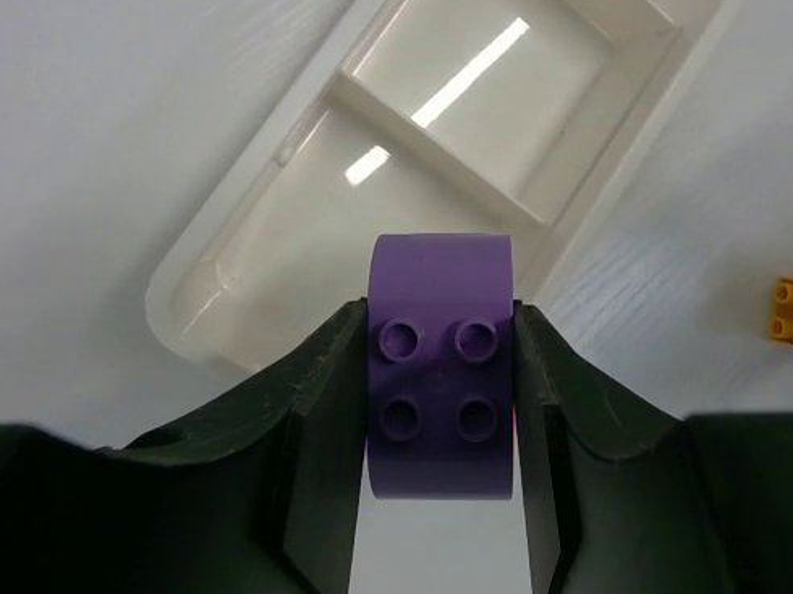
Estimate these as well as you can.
Prompt: How far is the purple brick from the end of the gripper fingers?
Response: 1.8 cm.

